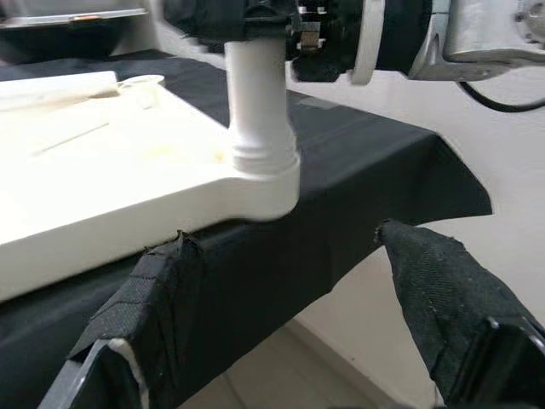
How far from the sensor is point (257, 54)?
19.0 cm

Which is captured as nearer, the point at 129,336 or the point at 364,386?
the point at 129,336

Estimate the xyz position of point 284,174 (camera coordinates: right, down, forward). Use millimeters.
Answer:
(6, -22, 248)

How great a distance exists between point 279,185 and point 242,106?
2.42 inches

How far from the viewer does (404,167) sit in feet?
1.22

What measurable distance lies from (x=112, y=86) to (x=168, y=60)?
0.39 m

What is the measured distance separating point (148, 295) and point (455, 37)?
19.5cm

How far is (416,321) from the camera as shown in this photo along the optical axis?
83 millimetres

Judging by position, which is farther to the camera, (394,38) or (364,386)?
(364,386)

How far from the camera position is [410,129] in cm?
40.2

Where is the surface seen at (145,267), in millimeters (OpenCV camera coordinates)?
(-30, 15, 79)

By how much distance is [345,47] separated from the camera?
18.5cm

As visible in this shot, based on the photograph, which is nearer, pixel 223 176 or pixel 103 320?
pixel 103 320

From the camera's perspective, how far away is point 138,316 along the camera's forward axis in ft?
0.21

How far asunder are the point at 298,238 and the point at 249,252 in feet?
0.17

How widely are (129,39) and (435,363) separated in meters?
0.98

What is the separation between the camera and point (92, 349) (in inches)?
2.34

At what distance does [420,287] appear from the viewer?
3.21 inches

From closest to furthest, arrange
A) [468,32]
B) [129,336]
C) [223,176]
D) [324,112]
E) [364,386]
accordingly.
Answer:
[129,336] < [468,32] < [223,176] < [324,112] < [364,386]

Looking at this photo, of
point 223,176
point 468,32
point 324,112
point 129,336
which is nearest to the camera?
point 129,336

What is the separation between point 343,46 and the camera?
18.5cm

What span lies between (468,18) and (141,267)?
0.19 metres

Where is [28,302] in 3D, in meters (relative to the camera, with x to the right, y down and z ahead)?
(-0.144, 0.057, 0.199)
